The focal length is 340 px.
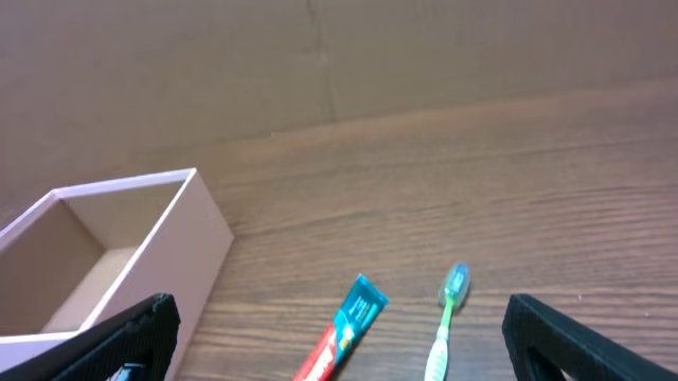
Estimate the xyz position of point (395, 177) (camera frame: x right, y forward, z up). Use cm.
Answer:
(7.7, 44.7, 1.5)

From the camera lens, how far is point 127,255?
16.83 inches

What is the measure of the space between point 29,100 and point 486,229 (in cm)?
84.5

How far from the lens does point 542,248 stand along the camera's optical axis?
0.313m

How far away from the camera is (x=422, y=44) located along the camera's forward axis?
1.727 ft

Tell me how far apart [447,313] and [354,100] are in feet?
1.349

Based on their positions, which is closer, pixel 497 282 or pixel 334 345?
pixel 334 345

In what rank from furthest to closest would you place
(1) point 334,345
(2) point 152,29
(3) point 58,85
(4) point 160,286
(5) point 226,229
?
(3) point 58,85 > (2) point 152,29 > (5) point 226,229 > (4) point 160,286 > (1) point 334,345

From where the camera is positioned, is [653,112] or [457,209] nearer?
[457,209]

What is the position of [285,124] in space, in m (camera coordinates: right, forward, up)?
(-0.093, 0.636, 0.120)

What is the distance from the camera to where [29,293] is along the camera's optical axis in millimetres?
352

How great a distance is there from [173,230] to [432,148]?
343mm

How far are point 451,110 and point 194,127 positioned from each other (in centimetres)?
47.3

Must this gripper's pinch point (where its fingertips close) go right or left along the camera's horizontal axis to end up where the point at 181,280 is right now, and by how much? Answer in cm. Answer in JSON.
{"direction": "left", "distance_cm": 14.3}

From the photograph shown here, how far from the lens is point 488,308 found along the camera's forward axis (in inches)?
10.94

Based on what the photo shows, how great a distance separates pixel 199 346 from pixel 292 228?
0.157 meters

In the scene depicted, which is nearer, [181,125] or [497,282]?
[497,282]

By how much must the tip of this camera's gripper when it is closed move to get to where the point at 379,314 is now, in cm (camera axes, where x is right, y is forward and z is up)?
(3.8, 19.9, -7.3)

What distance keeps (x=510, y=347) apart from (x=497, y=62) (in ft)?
1.761

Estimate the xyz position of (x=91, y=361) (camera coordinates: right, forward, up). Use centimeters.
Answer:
(-4.7, 6.5, -3.3)

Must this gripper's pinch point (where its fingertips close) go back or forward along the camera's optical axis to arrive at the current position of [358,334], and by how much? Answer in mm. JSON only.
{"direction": "forward", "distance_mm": 178}

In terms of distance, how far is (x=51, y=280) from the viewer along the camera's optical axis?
373 mm

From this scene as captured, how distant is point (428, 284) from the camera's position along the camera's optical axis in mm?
308

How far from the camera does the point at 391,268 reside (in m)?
0.331

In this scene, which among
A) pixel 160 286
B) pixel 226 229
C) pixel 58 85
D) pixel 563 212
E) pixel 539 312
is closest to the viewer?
pixel 539 312

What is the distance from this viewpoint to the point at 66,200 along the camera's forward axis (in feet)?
1.279

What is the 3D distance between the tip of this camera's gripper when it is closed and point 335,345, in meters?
0.185
